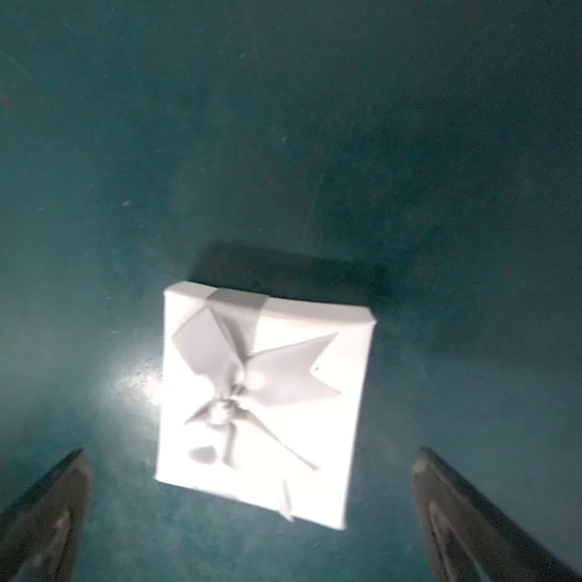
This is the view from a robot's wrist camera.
approach-axis distance from fingertips to the lid at (262,403) = 0.9in.
the lid at (262,403) sideways correction = Right: 0.2in.
